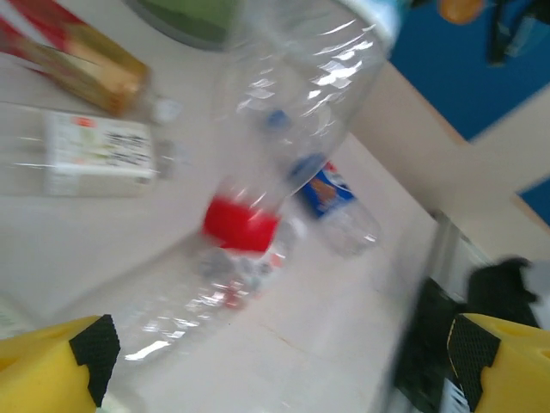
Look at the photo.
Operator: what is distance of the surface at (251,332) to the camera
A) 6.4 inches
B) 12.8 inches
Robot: B) 12.8 inches
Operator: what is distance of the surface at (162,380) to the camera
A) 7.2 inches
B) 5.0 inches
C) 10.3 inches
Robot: C) 10.3 inches
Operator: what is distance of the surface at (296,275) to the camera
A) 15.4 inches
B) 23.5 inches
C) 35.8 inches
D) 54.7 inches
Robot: A) 15.4 inches
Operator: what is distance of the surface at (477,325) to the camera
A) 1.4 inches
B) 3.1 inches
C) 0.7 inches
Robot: B) 3.1 inches
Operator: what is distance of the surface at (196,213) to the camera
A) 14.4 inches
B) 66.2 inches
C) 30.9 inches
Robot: A) 14.4 inches
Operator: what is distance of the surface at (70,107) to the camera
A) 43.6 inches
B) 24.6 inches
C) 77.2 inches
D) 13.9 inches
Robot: D) 13.9 inches
